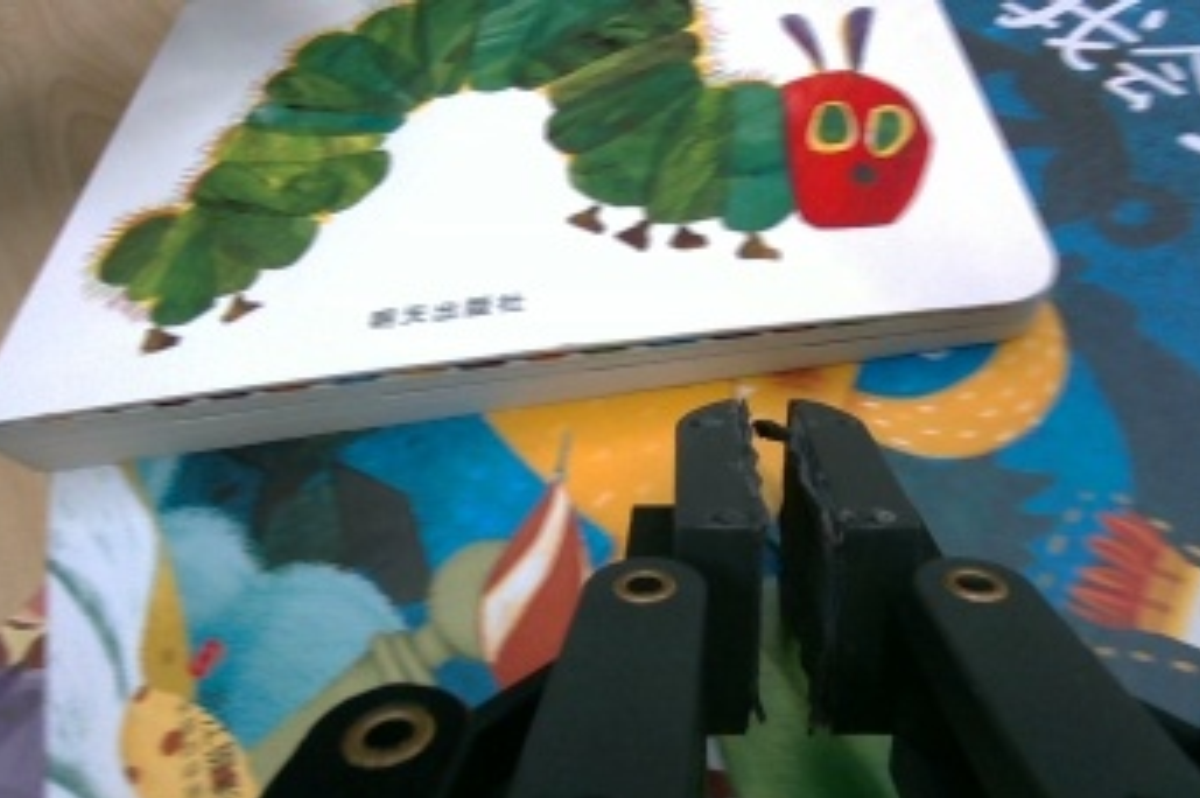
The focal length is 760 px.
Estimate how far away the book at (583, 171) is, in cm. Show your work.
Physical size ≈ 17.8 cm
Endpoints: (58, 244), (987, 116)
Size in the image = √((987 - 58)² + (244 - 116)²) = 938 px
Depth = focal length × physical size / size in the image = 760 × 17.8 / 938 = 14.4 cm
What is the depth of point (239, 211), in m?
0.14
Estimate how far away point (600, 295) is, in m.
0.12
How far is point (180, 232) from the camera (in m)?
0.14
